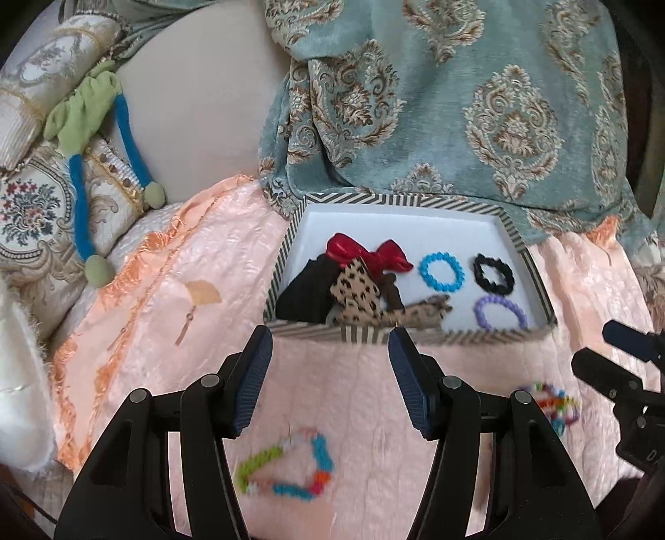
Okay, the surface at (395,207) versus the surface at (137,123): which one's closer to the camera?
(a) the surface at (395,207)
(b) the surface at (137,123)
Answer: a
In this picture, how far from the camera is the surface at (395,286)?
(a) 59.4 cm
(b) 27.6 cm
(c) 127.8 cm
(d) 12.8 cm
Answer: b
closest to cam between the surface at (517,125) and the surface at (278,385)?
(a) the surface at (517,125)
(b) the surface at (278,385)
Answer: b
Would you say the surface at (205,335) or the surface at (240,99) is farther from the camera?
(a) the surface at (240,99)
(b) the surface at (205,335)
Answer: a
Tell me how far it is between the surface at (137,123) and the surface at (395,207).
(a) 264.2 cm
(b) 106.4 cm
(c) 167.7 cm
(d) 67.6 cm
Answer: d
